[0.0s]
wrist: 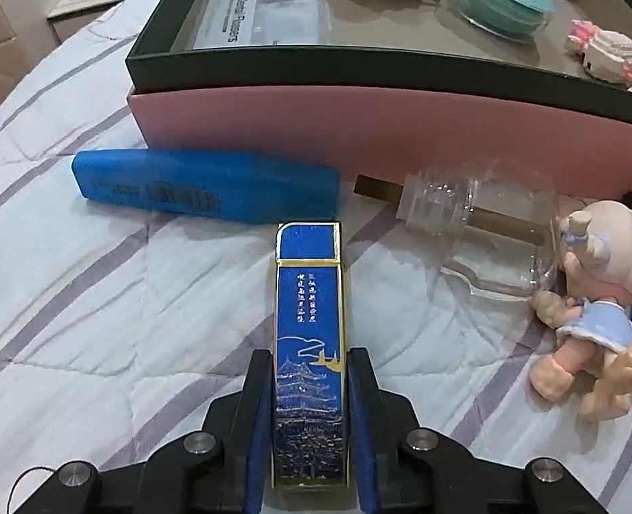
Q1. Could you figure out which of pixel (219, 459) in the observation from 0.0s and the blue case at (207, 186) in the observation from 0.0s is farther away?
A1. blue case at (207, 186) in the observation from 0.0s

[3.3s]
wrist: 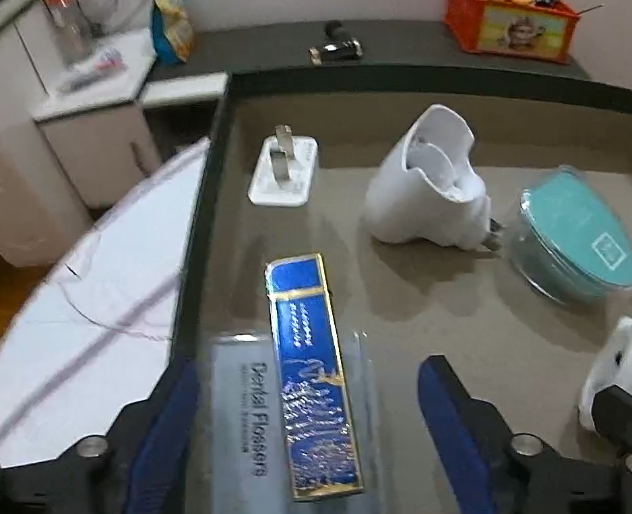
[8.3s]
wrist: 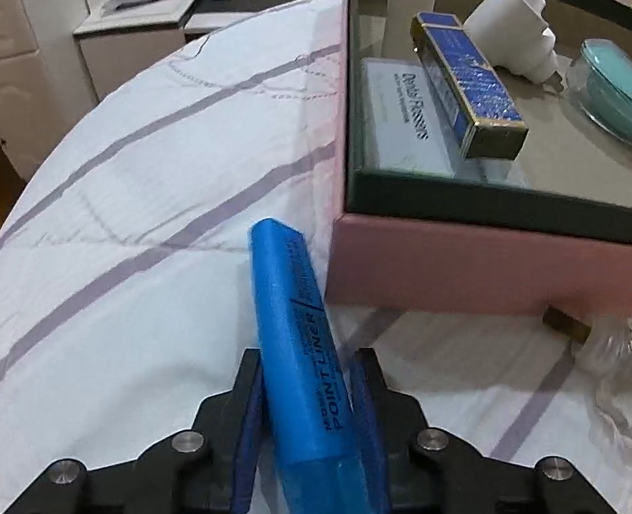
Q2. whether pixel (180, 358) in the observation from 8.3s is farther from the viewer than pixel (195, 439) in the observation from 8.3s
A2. Yes

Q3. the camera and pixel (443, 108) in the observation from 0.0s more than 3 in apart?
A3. Yes

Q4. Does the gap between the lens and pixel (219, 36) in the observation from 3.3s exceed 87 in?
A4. No

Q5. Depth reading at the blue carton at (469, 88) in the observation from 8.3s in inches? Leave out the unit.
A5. 4.7

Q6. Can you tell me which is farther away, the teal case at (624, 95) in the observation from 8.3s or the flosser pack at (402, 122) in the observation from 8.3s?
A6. teal case

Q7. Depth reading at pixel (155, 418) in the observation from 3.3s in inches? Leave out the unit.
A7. 3.3

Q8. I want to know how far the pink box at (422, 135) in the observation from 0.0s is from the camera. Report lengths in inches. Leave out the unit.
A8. 5.2

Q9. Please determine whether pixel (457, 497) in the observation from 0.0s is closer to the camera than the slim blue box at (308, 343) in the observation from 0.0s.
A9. Yes

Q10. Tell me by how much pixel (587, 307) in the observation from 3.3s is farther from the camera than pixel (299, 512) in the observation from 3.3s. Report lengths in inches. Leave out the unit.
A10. 2.6

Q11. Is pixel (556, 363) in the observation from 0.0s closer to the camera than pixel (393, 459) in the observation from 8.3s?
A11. No

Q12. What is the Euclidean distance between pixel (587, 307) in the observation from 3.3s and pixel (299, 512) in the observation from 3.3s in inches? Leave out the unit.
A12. 6.5

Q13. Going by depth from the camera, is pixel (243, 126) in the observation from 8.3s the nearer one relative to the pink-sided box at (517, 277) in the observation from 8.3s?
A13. No

